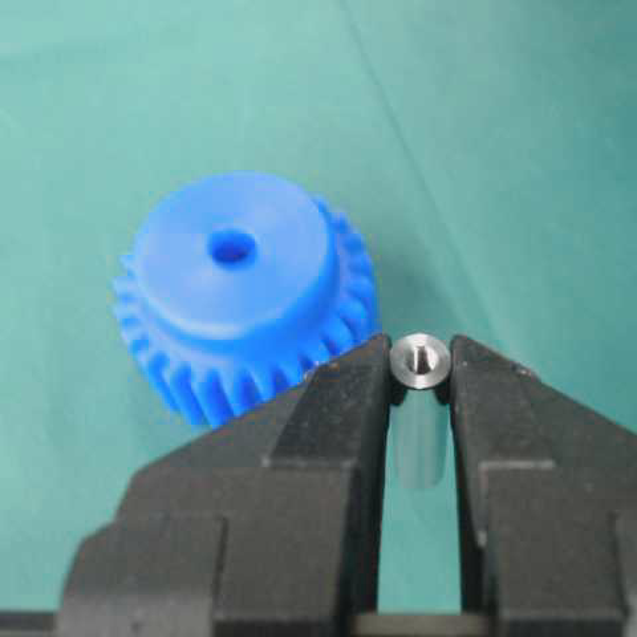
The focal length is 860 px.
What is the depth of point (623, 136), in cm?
33.4
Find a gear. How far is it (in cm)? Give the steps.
Pixel: (246, 285)
Edge pixels: (132, 353), (345, 219)
Size in the image = √((345 - 132)² + (353 - 219)²) = 252 px
True size ≈ 7.8 cm
Distance from the camera = focal length × true size / size in the image = 860 × 7.8 / 252 = 26.6 cm
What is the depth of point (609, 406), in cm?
27.0
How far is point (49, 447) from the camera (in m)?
0.268
